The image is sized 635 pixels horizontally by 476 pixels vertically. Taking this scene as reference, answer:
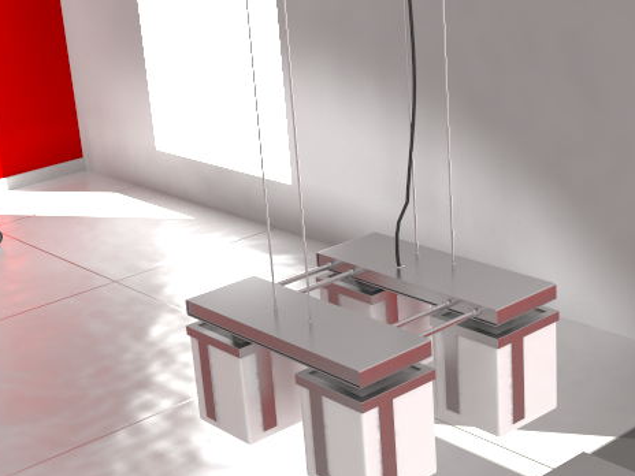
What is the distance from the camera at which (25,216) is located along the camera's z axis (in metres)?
7.78

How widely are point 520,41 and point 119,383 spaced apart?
7.59 feet

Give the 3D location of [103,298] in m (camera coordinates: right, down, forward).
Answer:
(-1.11, 0.32, 6.28)

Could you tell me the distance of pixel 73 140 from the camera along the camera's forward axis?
28.5 ft

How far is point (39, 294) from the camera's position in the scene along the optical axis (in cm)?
641

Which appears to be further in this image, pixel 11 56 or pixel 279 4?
pixel 11 56

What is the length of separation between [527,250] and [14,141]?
13.7ft

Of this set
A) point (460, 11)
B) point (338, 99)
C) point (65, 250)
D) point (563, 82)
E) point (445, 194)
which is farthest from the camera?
point (65, 250)

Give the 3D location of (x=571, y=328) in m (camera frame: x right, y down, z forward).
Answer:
(1.14, 0.41, 5.47)

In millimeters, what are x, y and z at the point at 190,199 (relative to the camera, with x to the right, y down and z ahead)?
(-813, -250, 7798)

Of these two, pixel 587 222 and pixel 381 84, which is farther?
pixel 381 84

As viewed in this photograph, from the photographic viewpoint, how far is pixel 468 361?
1.36 meters

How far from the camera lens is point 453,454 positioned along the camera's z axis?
4475 mm

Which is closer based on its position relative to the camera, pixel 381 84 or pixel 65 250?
pixel 381 84

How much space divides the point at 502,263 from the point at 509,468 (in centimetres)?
163

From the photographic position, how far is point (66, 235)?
24.1 feet

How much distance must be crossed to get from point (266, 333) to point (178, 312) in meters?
4.78

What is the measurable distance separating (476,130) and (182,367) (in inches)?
69.2

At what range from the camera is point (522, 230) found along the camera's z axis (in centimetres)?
566

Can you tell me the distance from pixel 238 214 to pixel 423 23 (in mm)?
2096

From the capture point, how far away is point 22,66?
8311mm

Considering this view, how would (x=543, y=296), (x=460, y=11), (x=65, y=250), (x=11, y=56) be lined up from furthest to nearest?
(x=11, y=56) > (x=65, y=250) > (x=460, y=11) > (x=543, y=296)

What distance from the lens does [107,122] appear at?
27.4 ft
